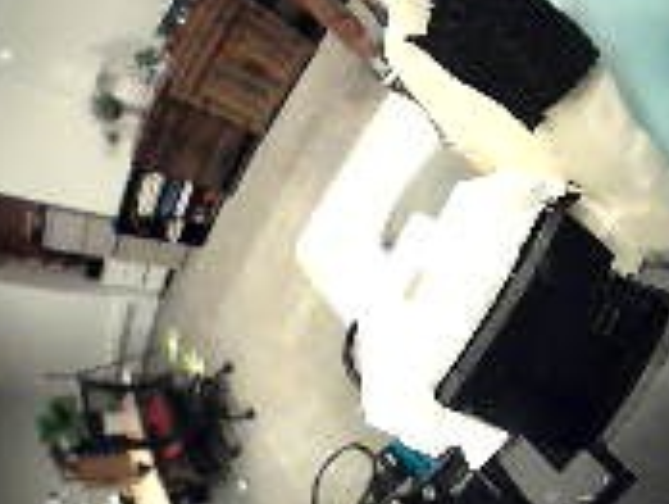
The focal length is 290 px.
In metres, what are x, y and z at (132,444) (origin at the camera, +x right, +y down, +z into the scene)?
(-1.155, 1.125, 1.269)

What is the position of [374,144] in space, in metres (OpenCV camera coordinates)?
(0.061, -0.162, 0.417)

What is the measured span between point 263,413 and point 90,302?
2.201 metres

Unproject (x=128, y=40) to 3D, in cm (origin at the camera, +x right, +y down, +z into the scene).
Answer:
(-137.3, -137.7, 135.7)

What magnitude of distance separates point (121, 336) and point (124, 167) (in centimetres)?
209.5

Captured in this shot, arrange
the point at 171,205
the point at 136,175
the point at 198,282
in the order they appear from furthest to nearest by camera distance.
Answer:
the point at 198,282
the point at 171,205
the point at 136,175

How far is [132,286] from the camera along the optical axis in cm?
263.9

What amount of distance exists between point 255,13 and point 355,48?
81.8cm

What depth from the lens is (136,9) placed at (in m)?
1.259

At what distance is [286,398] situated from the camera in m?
1.578

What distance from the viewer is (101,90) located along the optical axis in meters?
1.439

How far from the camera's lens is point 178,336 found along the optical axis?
264.3 cm

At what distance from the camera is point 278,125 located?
78.28 inches

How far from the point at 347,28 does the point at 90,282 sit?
3.062 metres

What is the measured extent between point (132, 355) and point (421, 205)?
4.044 m

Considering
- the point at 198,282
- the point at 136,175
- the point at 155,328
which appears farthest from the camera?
the point at 155,328

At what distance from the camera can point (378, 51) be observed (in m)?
1.301

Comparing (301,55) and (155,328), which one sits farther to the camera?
(155,328)

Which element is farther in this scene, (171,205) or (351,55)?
(171,205)

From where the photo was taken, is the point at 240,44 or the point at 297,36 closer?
the point at 240,44

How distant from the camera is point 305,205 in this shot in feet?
5.491

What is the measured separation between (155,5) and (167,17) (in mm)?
157

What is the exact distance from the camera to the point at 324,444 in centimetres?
136.6
